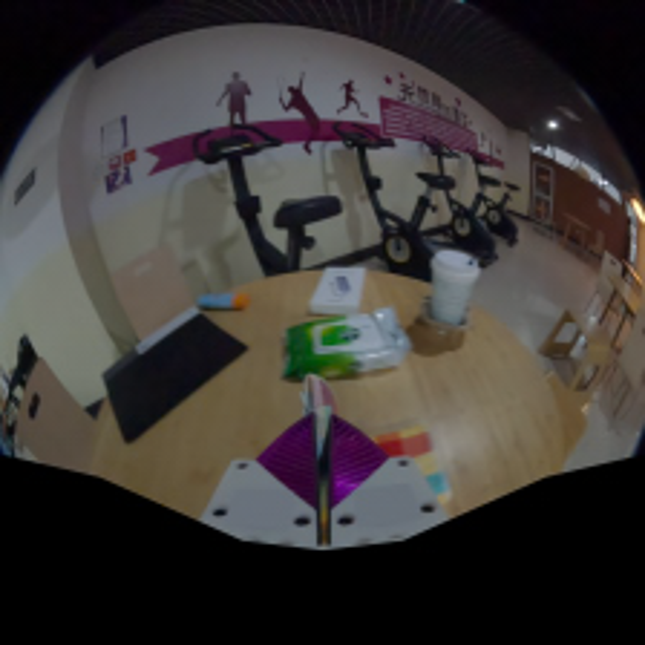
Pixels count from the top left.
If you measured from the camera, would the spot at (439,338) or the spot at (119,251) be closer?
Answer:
the spot at (439,338)
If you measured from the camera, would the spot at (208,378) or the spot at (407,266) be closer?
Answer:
the spot at (208,378)
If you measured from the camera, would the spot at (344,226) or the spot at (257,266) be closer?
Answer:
the spot at (257,266)
